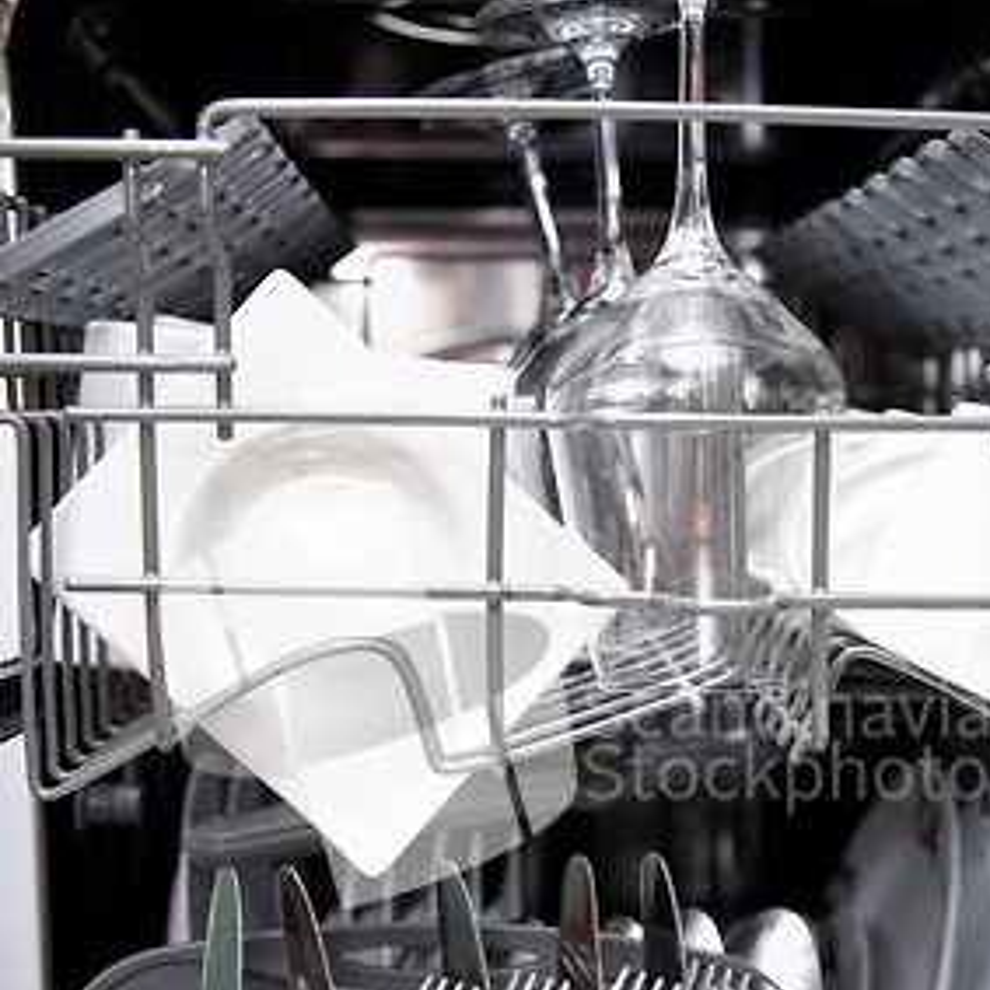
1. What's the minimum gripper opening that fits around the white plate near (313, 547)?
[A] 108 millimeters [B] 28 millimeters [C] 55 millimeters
A
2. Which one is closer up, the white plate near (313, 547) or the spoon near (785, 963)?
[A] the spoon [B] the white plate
B
